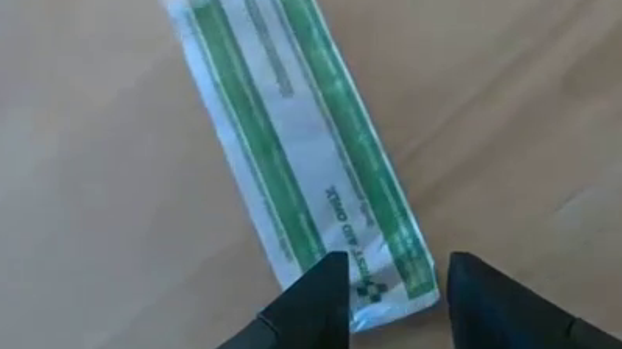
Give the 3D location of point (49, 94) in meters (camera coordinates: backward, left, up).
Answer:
(-0.134, 0.065, 0.020)

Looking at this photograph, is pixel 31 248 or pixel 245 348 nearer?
pixel 245 348

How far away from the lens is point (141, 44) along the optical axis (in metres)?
0.131

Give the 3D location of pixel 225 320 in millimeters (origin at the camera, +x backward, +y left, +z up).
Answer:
(-115, 19, -33)

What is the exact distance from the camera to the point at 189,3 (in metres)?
0.130

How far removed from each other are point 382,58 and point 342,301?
0.060m

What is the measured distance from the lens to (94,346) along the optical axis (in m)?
0.120

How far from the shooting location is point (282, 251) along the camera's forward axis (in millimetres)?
115

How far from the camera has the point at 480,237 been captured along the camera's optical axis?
4.22 inches

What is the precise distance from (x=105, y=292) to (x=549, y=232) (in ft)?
0.335

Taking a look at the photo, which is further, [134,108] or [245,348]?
[134,108]

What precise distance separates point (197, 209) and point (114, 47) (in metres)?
0.047

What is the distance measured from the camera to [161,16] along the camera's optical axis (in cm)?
13.1

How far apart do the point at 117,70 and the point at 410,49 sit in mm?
72

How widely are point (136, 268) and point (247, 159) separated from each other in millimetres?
36

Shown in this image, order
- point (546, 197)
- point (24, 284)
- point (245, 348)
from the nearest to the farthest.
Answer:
point (245, 348), point (546, 197), point (24, 284)

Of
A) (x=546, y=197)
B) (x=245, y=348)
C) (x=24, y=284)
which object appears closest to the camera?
(x=245, y=348)

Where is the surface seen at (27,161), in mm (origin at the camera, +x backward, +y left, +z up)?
(-132, 70, 3)

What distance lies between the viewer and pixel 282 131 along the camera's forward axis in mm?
120

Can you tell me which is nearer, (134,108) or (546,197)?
(546,197)

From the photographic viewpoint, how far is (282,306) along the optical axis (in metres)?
0.078

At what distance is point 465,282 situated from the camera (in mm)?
91
